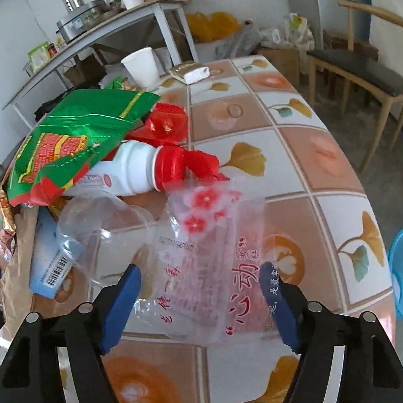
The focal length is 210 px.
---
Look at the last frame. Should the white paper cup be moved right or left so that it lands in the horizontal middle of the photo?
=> right
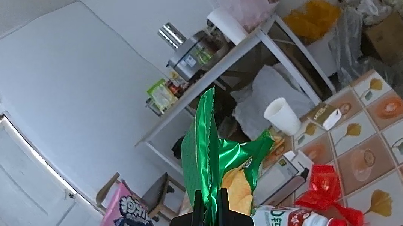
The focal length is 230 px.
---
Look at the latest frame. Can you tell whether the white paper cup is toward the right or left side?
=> right
